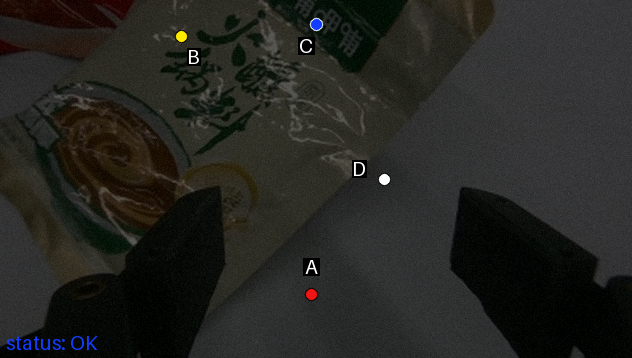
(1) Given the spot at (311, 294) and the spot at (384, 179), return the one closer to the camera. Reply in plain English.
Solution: The closer one is the spot at (311, 294).
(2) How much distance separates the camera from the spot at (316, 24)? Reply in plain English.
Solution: I'd say 5.8 inches.
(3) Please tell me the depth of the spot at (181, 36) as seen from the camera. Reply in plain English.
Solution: I'd estimate 5.9 inches.
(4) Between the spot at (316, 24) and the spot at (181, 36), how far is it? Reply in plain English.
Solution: Approximately 2.2 inches.
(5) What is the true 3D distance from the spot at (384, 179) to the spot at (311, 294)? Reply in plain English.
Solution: Around 2.5 inches.
